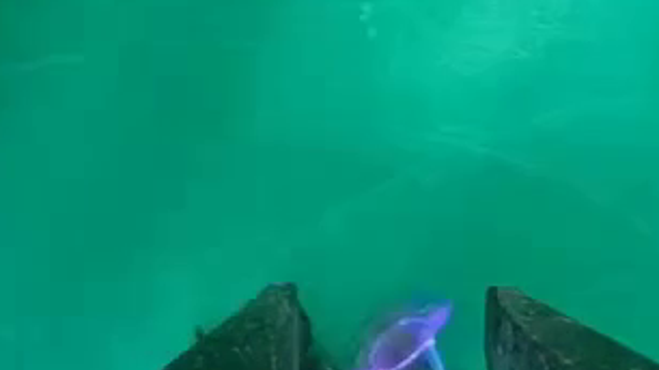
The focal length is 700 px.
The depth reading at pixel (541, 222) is one hundred thirty-five millimetres.
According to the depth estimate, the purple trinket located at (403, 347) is one hundred thirty-six millimetres from the camera.
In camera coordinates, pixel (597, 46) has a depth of one hundred twenty-nine millimetres.
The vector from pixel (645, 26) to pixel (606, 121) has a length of nineteen millimetres.
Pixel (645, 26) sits one hundred twenty-nine millimetres from the camera.
